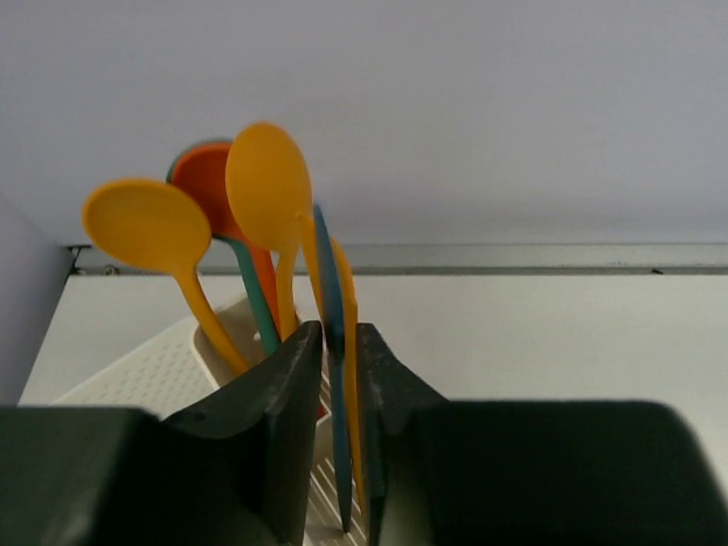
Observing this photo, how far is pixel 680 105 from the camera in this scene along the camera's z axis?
249 millimetres

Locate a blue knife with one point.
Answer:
[325, 278]

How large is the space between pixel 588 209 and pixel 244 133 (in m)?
0.270

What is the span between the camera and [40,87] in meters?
0.264

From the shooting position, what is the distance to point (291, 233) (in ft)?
0.515

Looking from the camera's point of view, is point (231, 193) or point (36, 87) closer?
point (231, 193)

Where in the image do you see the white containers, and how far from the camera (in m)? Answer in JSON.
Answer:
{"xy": [150, 367], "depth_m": 0.241}

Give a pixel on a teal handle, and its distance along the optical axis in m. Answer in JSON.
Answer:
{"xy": [256, 298], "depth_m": 0.184}

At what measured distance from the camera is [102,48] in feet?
0.787

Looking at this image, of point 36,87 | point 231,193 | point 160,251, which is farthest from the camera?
point 36,87

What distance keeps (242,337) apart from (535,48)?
198mm

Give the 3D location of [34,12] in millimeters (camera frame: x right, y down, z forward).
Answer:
(-165, -130, 225)

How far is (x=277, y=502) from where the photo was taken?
77 millimetres

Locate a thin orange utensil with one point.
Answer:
[349,341]

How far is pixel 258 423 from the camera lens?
0.067 metres

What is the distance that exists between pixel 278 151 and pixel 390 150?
151 millimetres

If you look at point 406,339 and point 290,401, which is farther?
point 406,339

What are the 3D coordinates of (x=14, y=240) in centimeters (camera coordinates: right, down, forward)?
(-29.1, -2.7, 37.2)

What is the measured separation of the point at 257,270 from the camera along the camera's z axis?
17.7 centimetres

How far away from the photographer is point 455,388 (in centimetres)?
31.2

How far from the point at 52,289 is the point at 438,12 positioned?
1.287 feet
